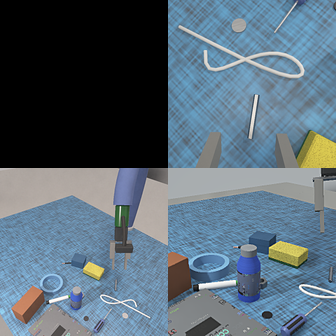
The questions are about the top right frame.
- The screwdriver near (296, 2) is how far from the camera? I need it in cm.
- I'd say 22.7 centimetres.
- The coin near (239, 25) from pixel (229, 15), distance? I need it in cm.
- That's roughly 2.5 centimetres.
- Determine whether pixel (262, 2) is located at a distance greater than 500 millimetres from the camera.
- no
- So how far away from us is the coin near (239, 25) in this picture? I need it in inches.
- Depth: 9.6 inches.
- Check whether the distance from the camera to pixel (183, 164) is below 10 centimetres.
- no
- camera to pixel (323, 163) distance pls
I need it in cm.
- About 17.6 centimetres from the camera.
